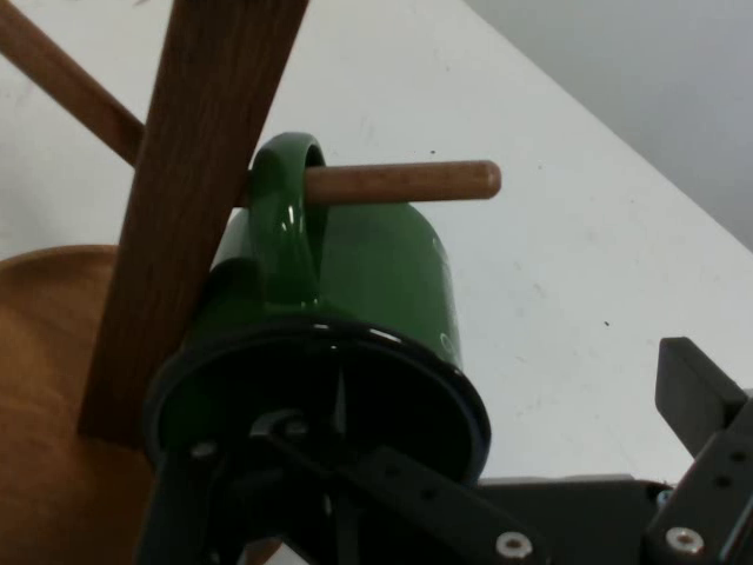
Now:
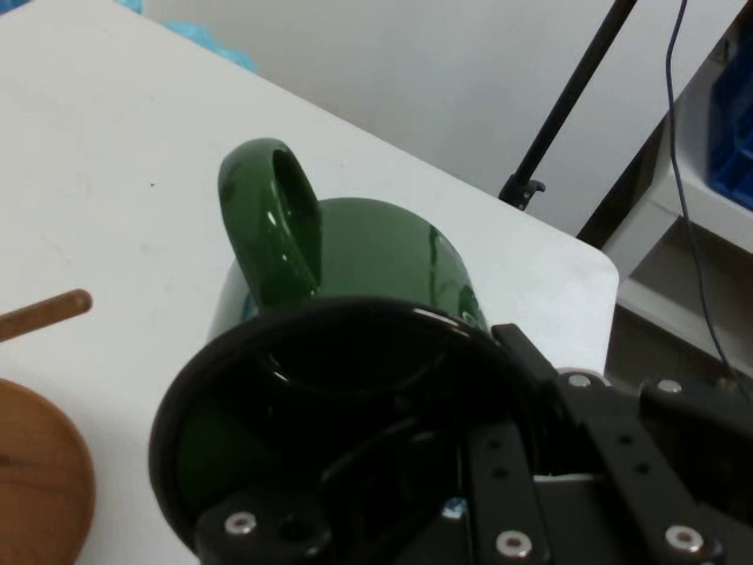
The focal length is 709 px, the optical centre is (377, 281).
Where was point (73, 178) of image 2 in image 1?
[354, 112]
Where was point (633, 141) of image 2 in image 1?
out of view
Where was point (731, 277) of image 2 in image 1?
out of view
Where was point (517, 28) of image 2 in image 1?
out of view
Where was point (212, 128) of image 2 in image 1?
[501, 111]
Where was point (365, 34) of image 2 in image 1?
[651, 81]
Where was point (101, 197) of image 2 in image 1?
[378, 141]
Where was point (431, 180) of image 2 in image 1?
[733, 242]
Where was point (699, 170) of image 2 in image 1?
out of view
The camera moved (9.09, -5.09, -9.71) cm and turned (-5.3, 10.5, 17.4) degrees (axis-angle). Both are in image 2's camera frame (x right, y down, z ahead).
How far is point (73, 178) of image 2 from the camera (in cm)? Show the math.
In image 1: (354, 112)
Lens distortion: small
With the camera's turn undone = (354, 112) rotated by (5.3, -10.5, -17.4) degrees = (158, 71)
Parallax in y = 71 - 178 = -107 px
Pixels from centre = 71 - 281 = -210 px
Depth = (focal length * move down - pixels from centre * move ahead) / parallax = (709 * (-5.09) - (-210) * (-9.71)) / (-107) = (-3608.81 - 2039.1) / (-107) = -5647.91 / (-107) = 52.8 cm
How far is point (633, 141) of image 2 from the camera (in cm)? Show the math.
In image 1: out of view, so can't triangulate
Estimated depth ~ 103.2 cm
